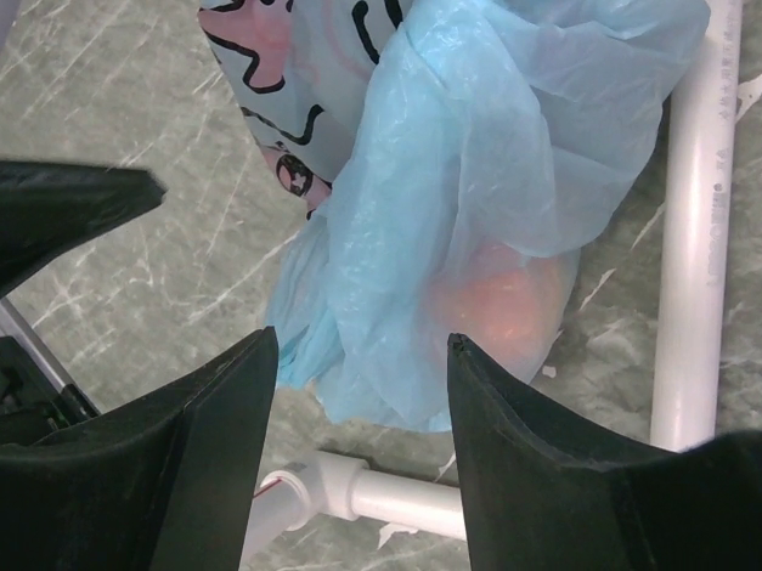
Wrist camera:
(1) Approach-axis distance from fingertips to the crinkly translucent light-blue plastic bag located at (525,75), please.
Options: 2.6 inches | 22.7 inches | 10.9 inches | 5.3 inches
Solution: 2.6 inches
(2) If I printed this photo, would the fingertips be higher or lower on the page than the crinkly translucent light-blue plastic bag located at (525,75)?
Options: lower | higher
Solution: lower
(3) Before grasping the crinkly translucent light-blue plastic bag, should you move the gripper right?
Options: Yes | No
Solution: Yes
